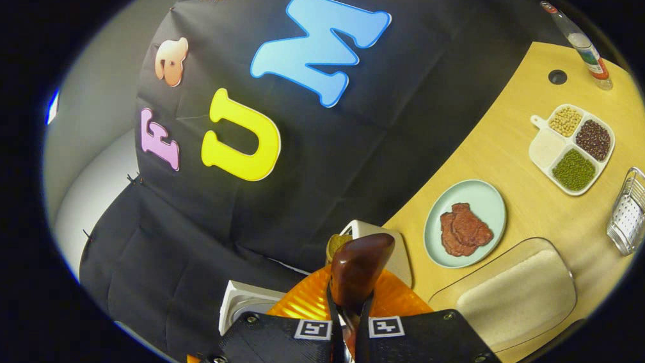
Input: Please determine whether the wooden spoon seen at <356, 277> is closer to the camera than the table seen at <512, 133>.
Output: yes
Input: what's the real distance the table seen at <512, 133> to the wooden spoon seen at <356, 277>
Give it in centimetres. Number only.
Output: 47.2
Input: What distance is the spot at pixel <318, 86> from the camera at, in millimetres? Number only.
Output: 520
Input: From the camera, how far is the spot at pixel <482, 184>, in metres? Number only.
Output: 0.337
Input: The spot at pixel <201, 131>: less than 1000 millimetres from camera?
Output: yes
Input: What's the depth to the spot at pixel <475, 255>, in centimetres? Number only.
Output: 29.3
